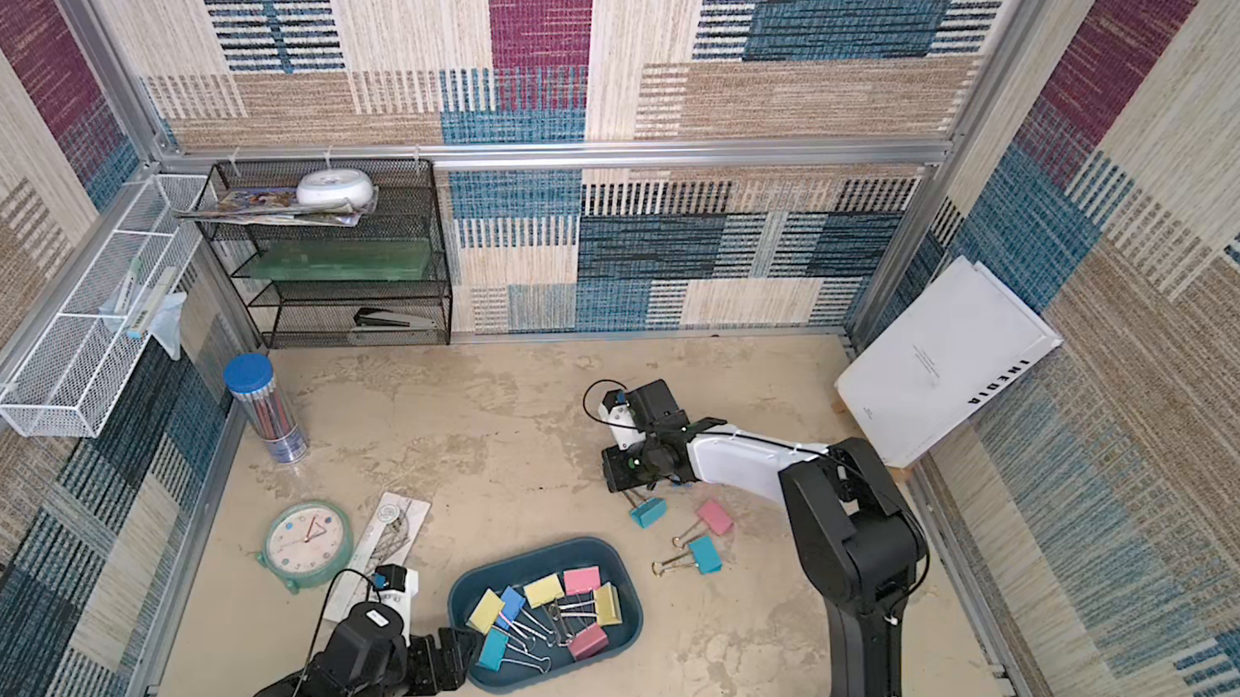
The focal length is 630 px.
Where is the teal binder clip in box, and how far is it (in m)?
(495, 642), 0.846 m
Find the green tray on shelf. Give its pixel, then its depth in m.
(359, 257), 0.987 m
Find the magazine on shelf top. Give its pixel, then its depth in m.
(341, 202), 0.807 m
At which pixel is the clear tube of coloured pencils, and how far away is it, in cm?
(249, 376), 92.9 cm
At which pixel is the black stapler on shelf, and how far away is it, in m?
(365, 315), 1.119 m
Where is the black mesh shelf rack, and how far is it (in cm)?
(321, 250), 109.7 cm
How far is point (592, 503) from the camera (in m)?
1.00
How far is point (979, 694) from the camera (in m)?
0.83
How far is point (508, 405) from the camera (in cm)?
113.0
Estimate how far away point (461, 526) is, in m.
0.98
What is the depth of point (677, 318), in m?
1.25
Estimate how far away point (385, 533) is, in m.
0.96
